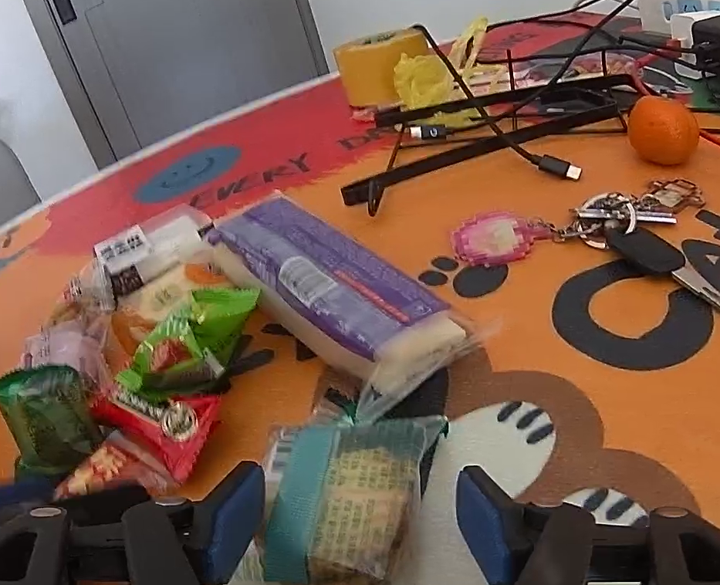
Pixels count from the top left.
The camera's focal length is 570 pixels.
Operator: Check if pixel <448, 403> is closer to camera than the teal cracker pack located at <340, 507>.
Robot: Nope.
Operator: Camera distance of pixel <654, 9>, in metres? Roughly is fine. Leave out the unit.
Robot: 0.47
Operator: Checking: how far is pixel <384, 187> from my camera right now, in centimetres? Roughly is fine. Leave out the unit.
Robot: 33
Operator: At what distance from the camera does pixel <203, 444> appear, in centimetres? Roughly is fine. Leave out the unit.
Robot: 22
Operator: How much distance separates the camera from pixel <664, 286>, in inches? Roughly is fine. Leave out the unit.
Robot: 9
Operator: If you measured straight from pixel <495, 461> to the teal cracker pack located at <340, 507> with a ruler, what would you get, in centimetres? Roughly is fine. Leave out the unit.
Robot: 7
